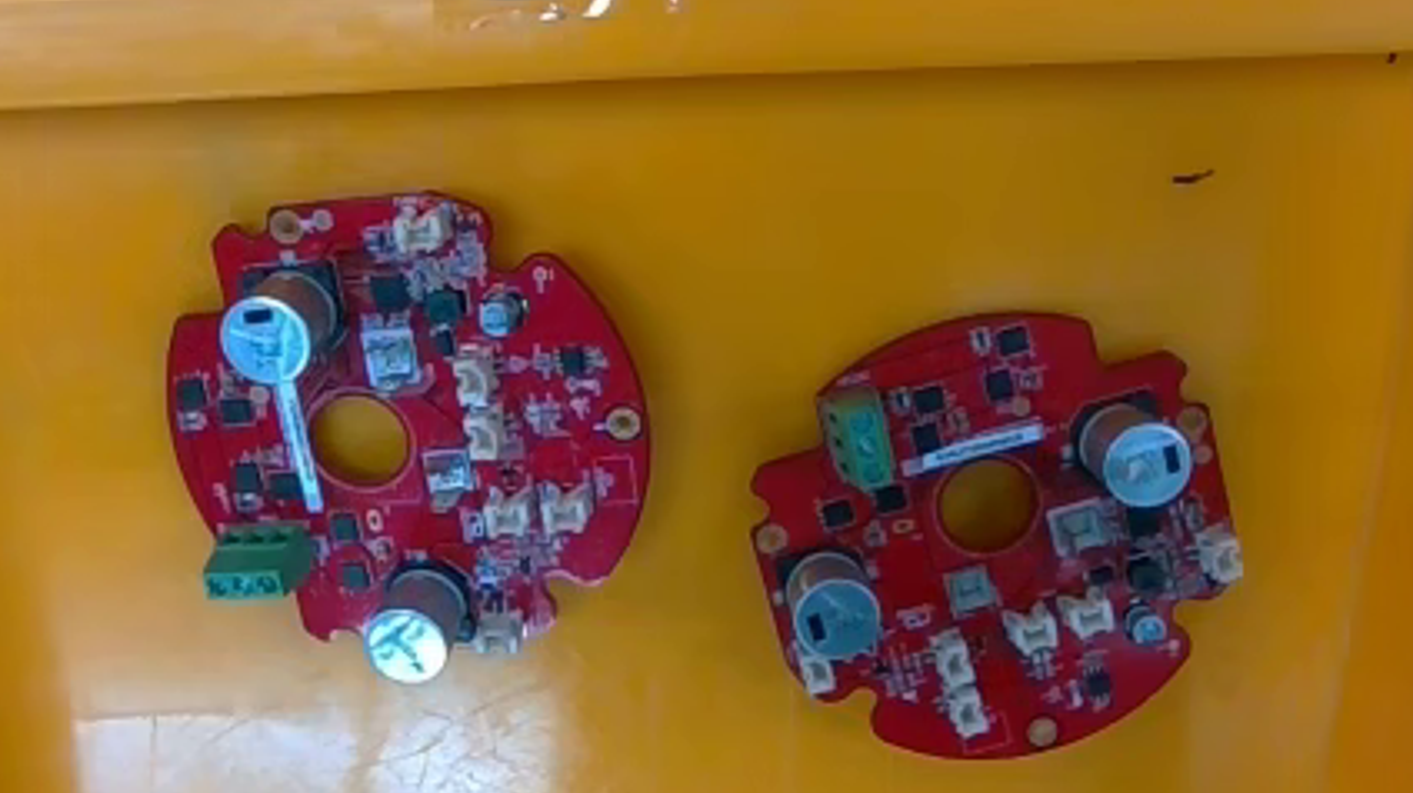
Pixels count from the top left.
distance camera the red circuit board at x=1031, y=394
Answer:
252 mm
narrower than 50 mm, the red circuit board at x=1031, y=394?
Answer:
No
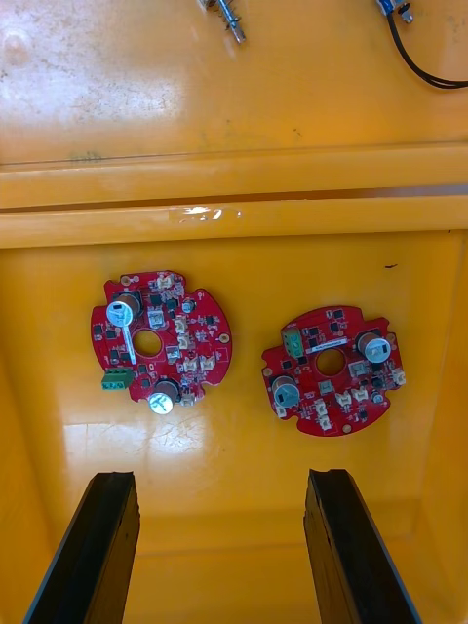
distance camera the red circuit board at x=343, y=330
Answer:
252 mm
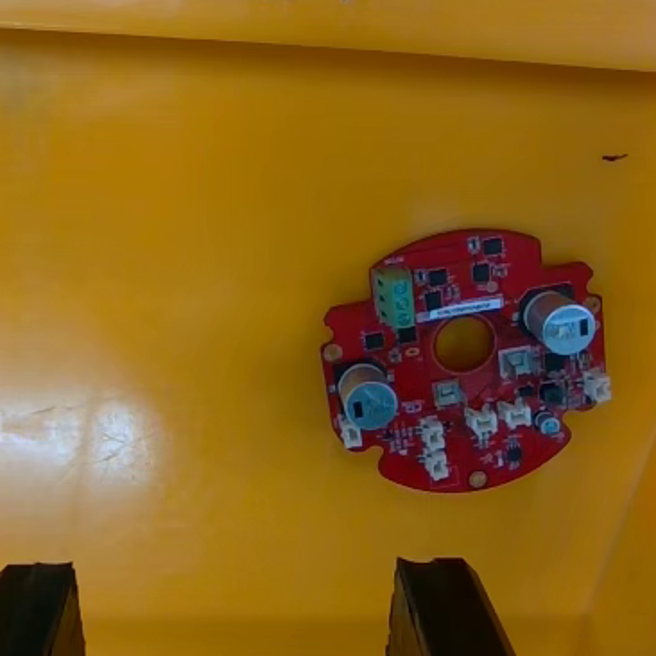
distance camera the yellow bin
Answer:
198 mm
